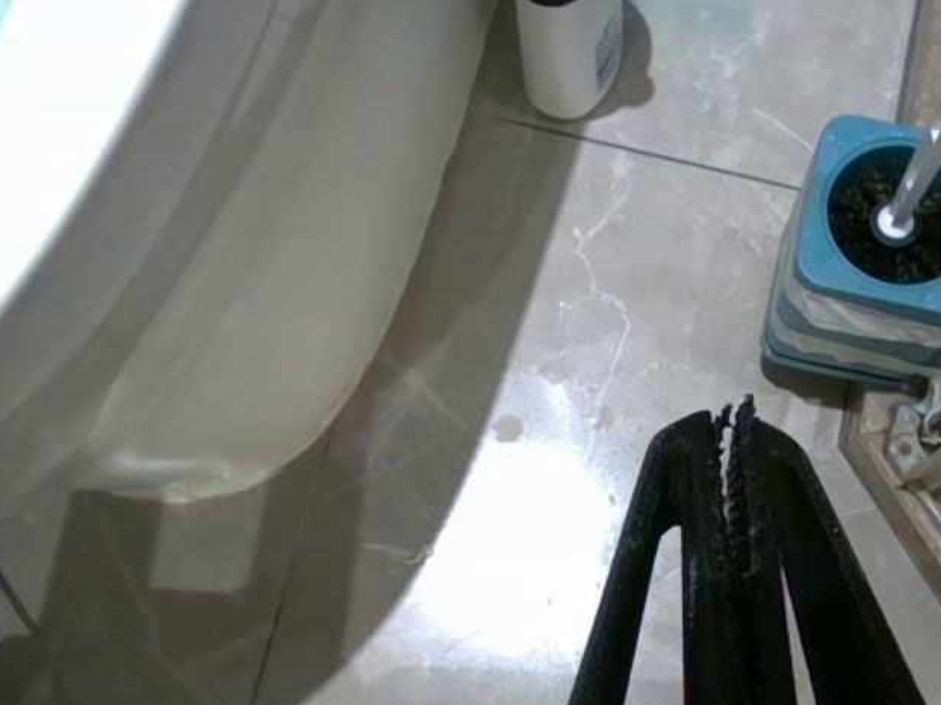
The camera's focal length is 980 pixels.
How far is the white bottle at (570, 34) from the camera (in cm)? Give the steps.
Physical size ≈ 6.3 cm
Edges: (519, 34), (621, 34)
Size in the image = 621 - 519 = 102 px
Depth = focal length × physical size / size in the image = 980 × 6.3 / 102 = 60.5 cm
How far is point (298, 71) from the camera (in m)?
0.345
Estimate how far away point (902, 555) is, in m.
0.614
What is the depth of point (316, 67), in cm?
38.0
